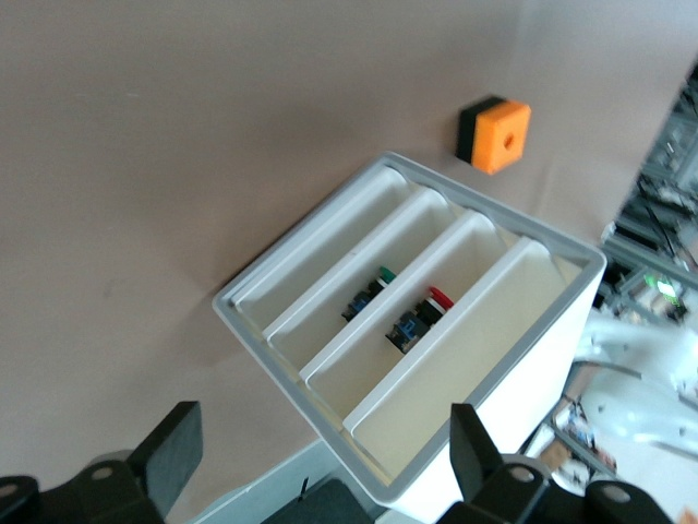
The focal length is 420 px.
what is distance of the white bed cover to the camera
Not in the image.
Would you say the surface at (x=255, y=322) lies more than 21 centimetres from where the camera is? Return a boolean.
True
